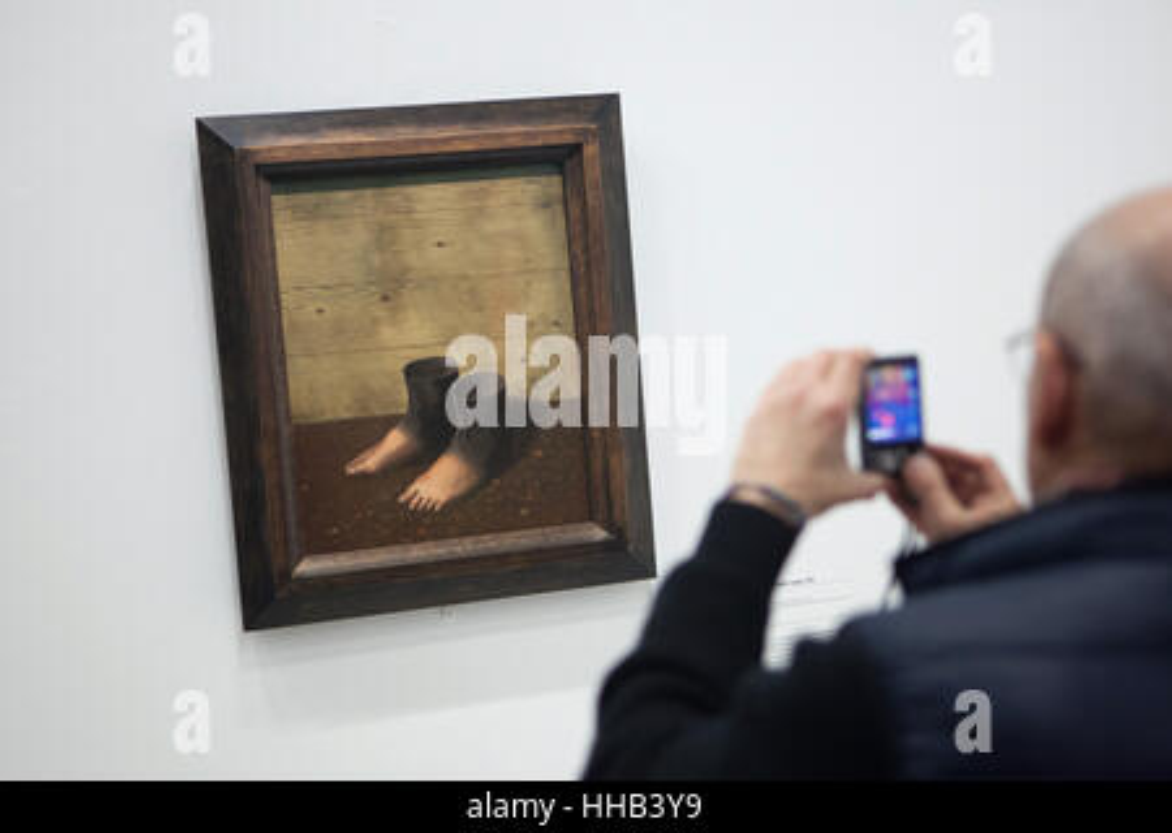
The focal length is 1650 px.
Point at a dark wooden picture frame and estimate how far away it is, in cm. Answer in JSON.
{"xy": [264, 350], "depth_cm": 229.2}
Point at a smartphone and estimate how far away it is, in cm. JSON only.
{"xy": [892, 415], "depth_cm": 169.1}
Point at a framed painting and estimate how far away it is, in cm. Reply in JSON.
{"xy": [425, 355], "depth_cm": 234.3}
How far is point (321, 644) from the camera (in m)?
2.360
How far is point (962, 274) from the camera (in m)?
2.528
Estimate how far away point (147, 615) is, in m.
2.325
